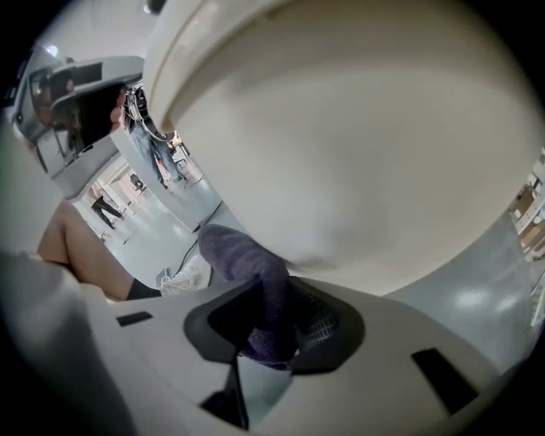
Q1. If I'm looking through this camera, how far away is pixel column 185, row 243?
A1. About 55.7 cm

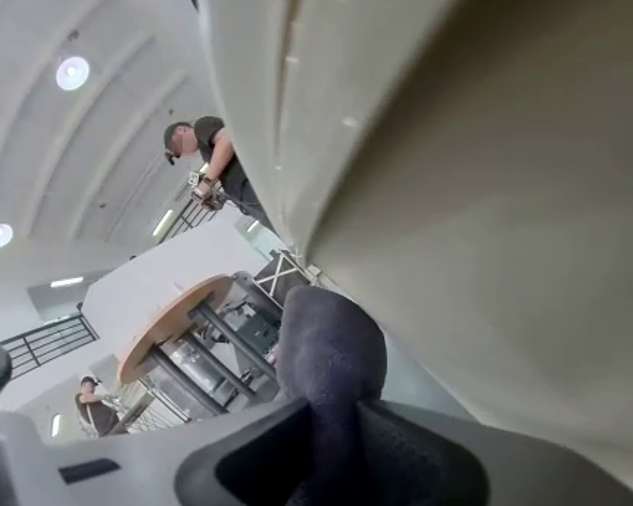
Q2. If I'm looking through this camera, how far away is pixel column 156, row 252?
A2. About 361.4 cm

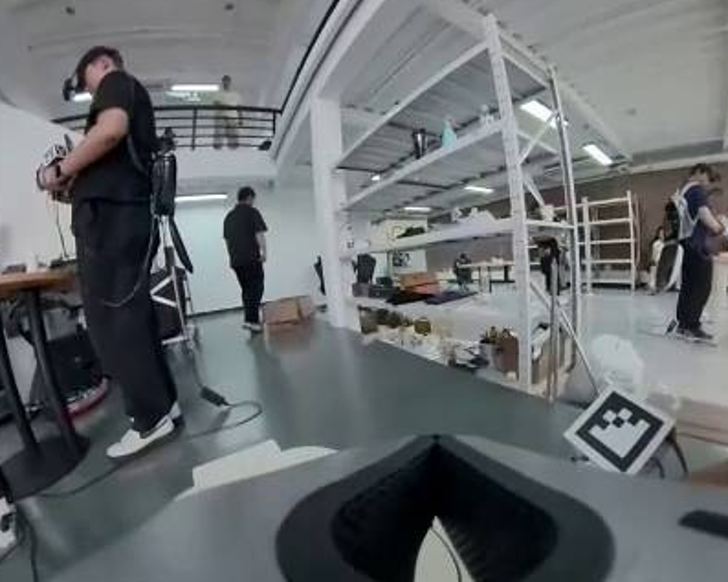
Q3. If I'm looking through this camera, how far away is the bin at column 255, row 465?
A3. About 27.8 cm

